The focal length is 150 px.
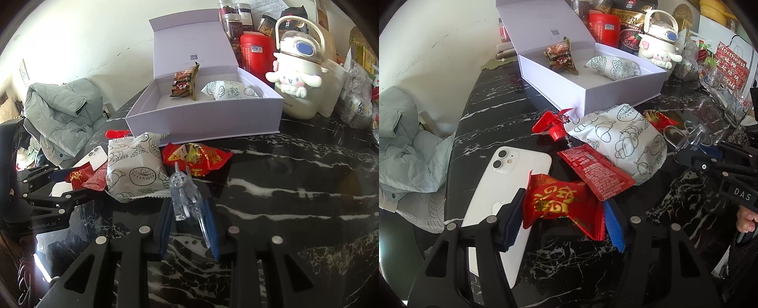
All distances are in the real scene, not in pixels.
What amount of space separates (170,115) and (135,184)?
0.095 meters

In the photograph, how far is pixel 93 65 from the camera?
0.582 m

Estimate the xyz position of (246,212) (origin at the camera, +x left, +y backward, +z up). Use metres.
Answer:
(-0.057, -0.127, -0.046)

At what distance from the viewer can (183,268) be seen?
0.102 meters

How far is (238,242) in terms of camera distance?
2.49 inches

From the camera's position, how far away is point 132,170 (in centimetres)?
13.8

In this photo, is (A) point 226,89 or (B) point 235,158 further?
(A) point 226,89

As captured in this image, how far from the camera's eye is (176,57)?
316 millimetres

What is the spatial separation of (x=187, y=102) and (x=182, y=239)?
26.8 centimetres

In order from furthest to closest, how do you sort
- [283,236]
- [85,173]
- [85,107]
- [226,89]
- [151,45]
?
1. [85,107]
2. [151,45]
3. [226,89]
4. [85,173]
5. [283,236]

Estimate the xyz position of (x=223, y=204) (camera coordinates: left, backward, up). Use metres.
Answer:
(-0.035, -0.138, -0.040)

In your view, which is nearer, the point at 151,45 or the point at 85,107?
the point at 151,45

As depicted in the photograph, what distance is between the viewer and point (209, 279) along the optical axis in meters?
0.092

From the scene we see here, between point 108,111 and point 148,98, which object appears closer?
point 148,98

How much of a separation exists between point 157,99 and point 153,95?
3.2cm

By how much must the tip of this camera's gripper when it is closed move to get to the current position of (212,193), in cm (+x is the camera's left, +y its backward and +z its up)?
(-2.4, -2.0, 0.6)

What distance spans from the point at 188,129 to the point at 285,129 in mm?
161

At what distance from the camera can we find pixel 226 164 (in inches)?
6.75

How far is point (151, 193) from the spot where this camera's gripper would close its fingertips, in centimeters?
4.0

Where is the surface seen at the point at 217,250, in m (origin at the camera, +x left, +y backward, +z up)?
(-0.015, -0.064, -0.044)

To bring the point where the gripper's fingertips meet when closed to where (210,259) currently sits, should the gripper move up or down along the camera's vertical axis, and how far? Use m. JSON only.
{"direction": "down", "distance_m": 0.045}

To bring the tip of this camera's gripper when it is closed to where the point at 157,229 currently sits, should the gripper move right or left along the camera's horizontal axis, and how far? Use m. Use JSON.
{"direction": "left", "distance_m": 0.018}

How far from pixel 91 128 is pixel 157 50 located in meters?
0.642

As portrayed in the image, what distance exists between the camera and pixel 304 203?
0.115 meters

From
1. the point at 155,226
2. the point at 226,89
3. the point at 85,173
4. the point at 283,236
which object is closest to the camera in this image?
the point at 155,226

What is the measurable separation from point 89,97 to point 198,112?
813 mm

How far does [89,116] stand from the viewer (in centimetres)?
68.5
